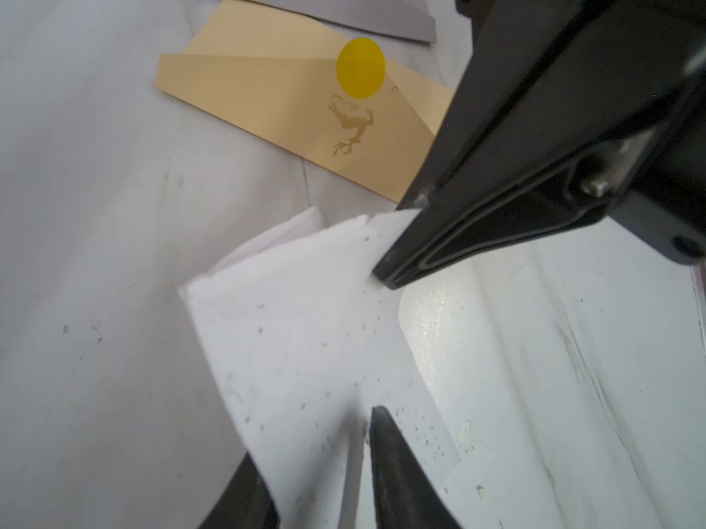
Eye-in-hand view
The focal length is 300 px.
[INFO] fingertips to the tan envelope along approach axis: 157 mm
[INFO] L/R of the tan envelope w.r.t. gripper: Left
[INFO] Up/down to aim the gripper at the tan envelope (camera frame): Up
